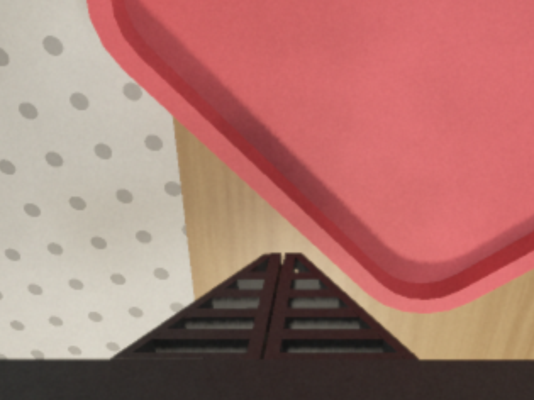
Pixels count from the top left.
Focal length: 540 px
The distance between the lens and the tray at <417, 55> is 15.7 cm.
The distance between the lens and the point at <490, 114> is 16.5 cm.
The distance between the lens and the point at <361, 107> is 16.7 cm.
Depth aside, aligning with the tray needs a move of 3.6 cm right and 3.9 cm up.
The gripper's vertical error to the point at <361, 107>, expressed in its own frame, is 2.2 cm up.
